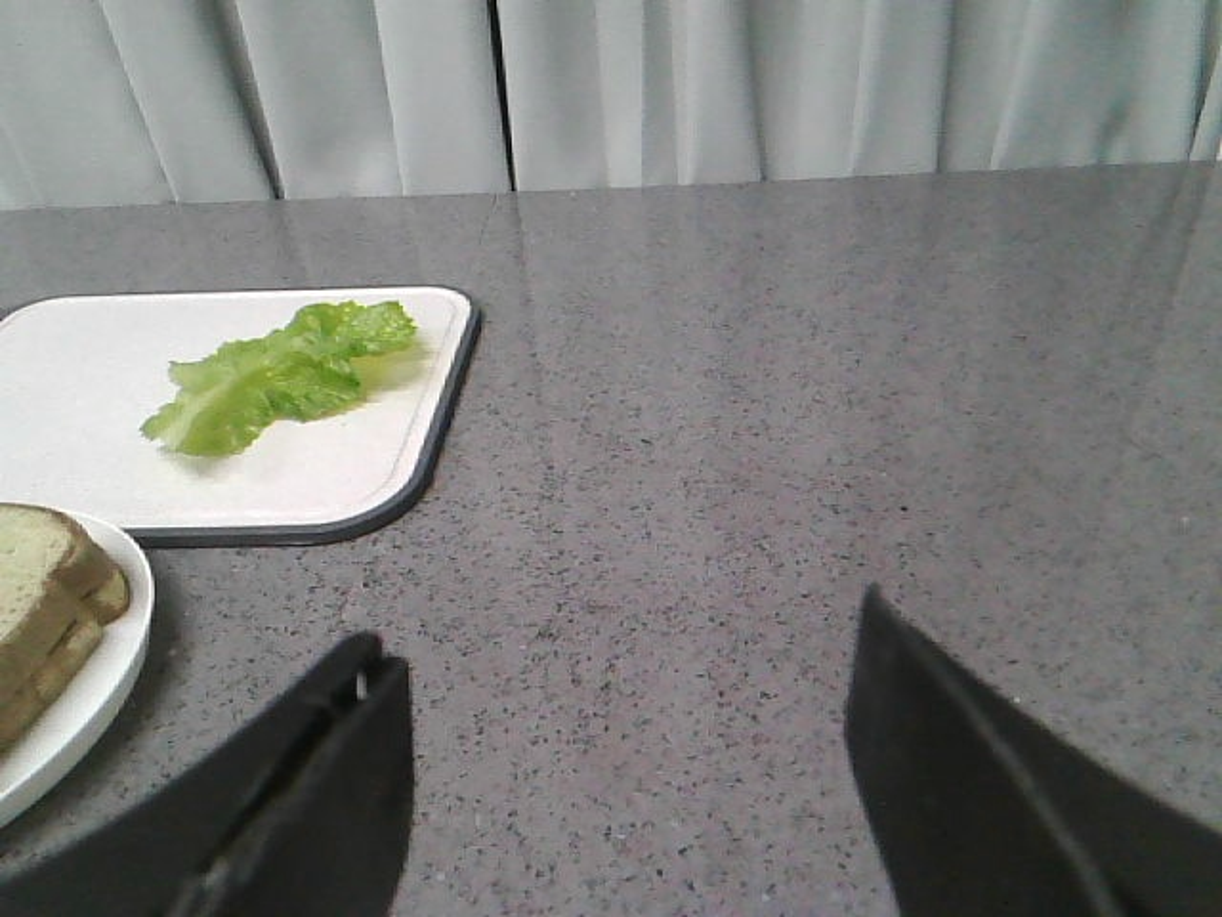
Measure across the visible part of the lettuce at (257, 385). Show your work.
Real size ~ 14.9 cm
Edges: (141, 432), (413, 323)
Size in pixels = sqrt((413 - 141)**2 + (432 - 323)**2) = 293 px
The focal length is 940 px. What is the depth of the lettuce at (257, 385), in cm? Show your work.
Depth = focal length * real size / size in pixels = 940 * 14.9 / 293 = 47.8 cm
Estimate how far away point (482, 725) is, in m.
0.33
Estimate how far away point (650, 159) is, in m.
0.76
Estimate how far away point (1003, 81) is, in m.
0.71
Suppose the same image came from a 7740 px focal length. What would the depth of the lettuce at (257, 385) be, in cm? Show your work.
Depth = focal length * real size / size in pixels = 7740 * 14.9 / 293 = 393.6 cm
